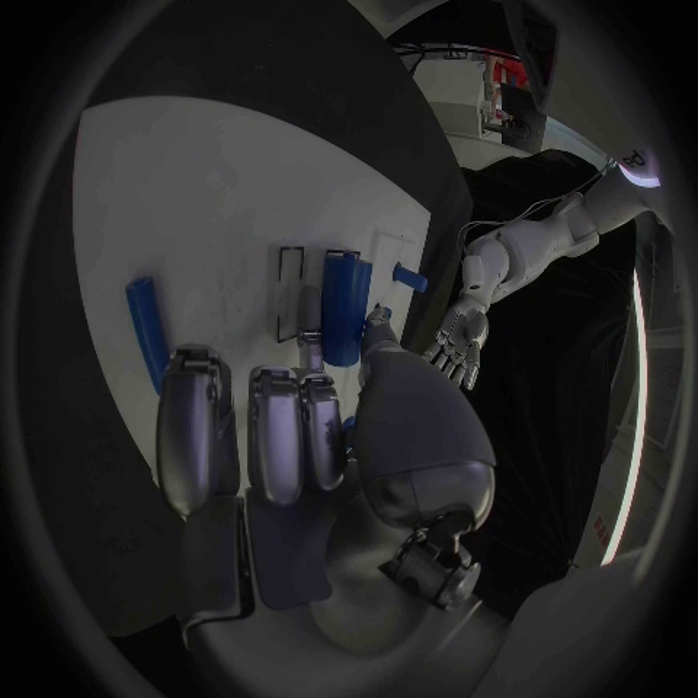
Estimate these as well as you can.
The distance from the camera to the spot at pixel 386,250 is 8.5 inches.
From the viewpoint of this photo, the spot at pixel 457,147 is 41.4 inches away.
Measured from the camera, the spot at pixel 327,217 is 5.7 inches away.
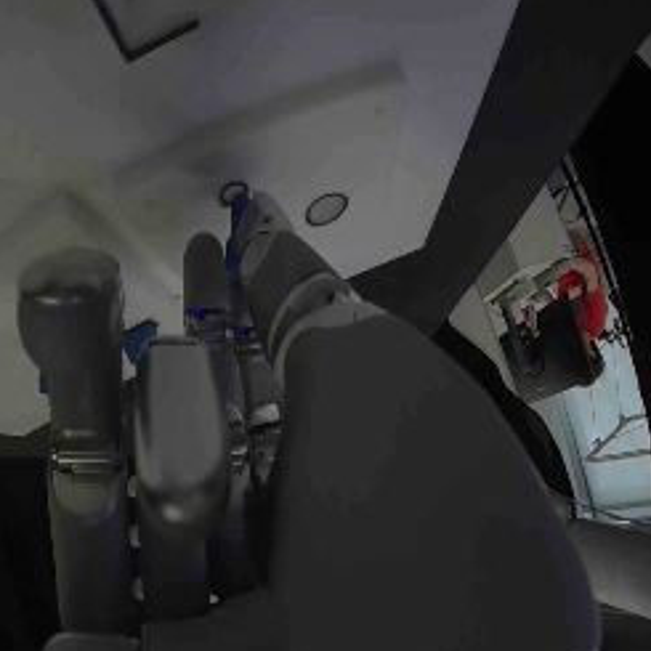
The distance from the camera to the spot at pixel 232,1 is 2.6 inches.
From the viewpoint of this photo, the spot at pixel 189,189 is 5.0 inches away.
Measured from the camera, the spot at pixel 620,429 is 113.4 inches away.
